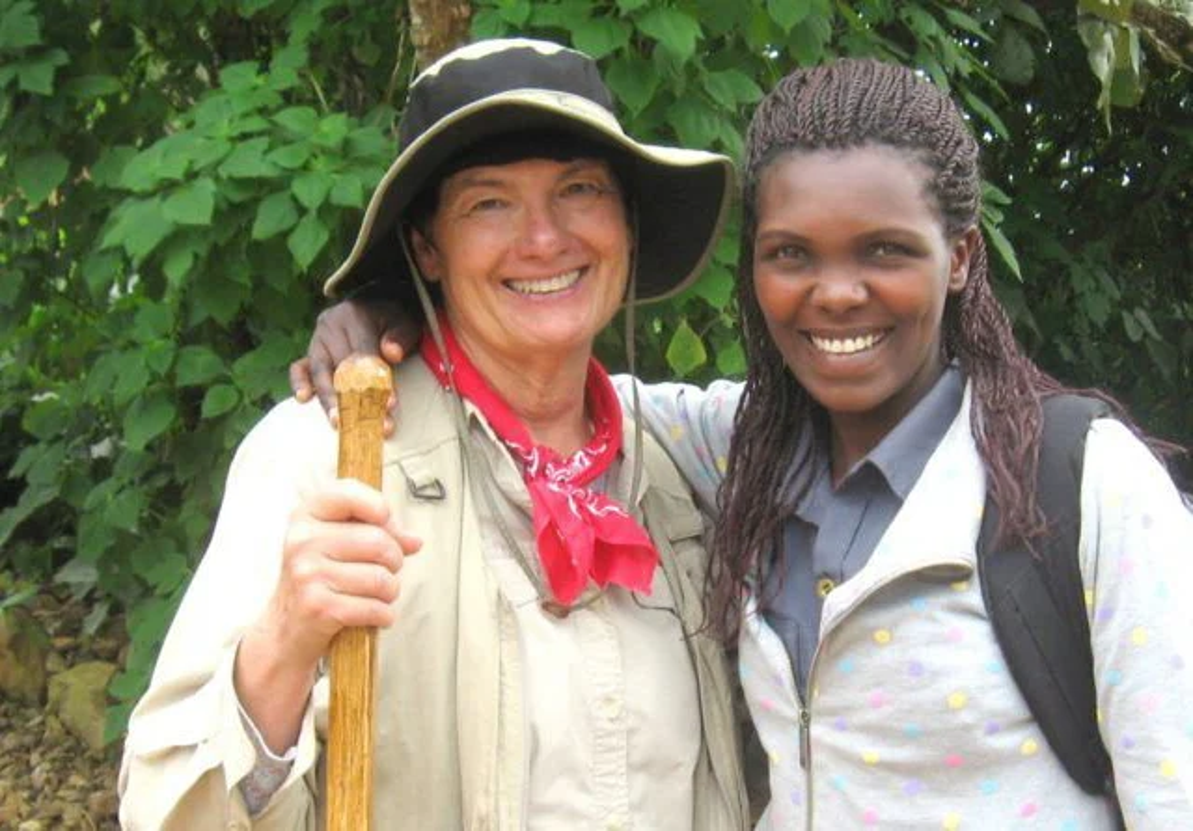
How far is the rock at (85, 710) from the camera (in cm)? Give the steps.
Endpoints: (94, 660), (94, 750)
Real size ≈ 28.5 cm
Apparent size = 750 − 660 = 90 px
Focal length ≈ 1620 px
Distance from the camera = focal length × real size / apparent size = 1620 × 28.5 / 90 = 513.0 cm
